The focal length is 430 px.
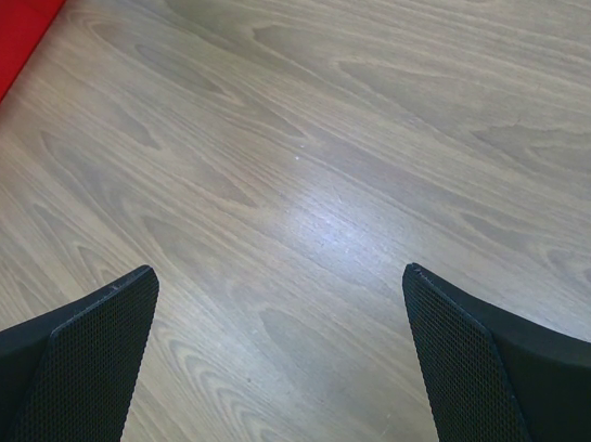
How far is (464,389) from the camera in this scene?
0.318 ft

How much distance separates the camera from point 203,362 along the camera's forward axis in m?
0.341

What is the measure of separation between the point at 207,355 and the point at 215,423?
5.0 cm

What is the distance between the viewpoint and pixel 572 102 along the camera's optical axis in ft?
0.953

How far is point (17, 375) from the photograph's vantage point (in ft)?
0.250

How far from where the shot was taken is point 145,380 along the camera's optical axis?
35.7cm

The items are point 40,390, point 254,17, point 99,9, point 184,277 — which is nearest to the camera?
point 40,390

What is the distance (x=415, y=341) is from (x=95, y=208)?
0.390m

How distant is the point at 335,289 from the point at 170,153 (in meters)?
0.218

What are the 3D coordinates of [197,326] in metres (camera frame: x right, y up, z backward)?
(-0.081, -0.088, -0.352)

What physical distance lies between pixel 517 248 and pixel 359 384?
139 millimetres

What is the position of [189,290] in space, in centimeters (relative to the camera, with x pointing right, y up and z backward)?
(-9.1, -6.0, -36.6)

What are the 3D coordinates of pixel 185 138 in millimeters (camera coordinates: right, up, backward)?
(-108, 81, -417)

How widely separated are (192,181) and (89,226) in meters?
0.128

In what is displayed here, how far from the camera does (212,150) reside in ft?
1.310

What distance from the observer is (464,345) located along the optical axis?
9.6 cm

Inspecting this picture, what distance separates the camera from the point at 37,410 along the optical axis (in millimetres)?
82

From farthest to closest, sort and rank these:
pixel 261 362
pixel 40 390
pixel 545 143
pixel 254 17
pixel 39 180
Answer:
pixel 39 180, pixel 254 17, pixel 261 362, pixel 545 143, pixel 40 390

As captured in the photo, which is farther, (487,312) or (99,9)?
(99,9)

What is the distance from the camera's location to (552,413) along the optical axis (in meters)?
0.063

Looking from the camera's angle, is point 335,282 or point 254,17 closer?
point 335,282

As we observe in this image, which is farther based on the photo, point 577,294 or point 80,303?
point 577,294

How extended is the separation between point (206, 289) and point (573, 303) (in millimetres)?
265
